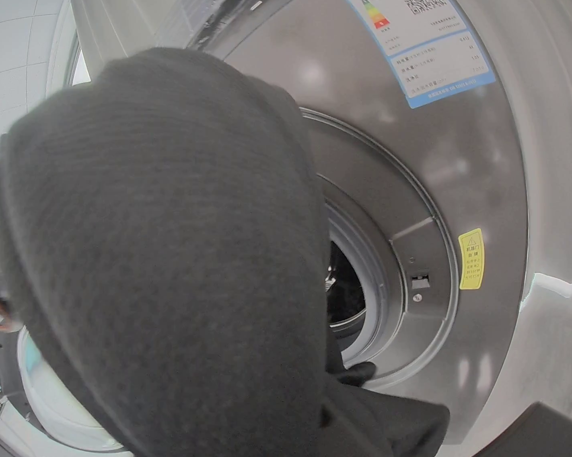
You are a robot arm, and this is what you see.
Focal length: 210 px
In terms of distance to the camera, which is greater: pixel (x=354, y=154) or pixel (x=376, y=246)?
Pixel (x=376, y=246)
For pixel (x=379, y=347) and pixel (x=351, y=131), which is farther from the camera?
Pixel (x=379, y=347)
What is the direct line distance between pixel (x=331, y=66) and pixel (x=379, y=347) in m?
0.287 m
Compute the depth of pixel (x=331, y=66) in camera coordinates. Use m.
0.128 m
